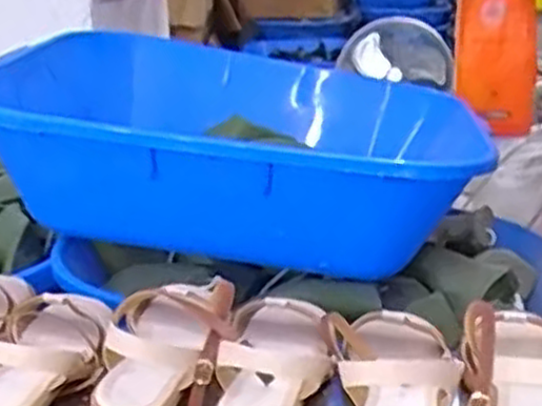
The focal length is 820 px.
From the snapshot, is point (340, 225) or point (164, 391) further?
point (340, 225)

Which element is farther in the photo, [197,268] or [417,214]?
[197,268]

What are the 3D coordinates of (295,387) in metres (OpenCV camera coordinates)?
(0.019, 0.142, 0.620)

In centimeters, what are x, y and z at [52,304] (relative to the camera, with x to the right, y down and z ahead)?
(-21.5, 10.0, 79.3)

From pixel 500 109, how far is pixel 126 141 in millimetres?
910

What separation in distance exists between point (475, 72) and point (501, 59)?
51 mm

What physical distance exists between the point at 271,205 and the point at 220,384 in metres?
0.275

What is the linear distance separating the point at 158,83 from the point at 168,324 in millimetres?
481

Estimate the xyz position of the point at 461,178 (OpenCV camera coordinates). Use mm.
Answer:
(196, -25, 845)

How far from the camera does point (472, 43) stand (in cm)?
152.0

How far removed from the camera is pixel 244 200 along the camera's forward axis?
34.42 inches

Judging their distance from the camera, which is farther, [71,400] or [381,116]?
[381,116]

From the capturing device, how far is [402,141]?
118.2cm

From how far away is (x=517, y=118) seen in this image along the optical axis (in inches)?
60.89

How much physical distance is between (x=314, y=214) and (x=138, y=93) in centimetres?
41.6

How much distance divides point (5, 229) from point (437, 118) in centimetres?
62.6

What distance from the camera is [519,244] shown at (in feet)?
3.699

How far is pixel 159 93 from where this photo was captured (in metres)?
1.190

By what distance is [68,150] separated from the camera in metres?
0.916

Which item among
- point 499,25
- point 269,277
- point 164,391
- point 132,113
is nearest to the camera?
point 164,391

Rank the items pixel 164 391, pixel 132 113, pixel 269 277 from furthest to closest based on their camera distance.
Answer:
pixel 132 113, pixel 269 277, pixel 164 391

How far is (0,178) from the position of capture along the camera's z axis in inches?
50.83

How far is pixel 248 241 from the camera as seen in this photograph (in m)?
0.945
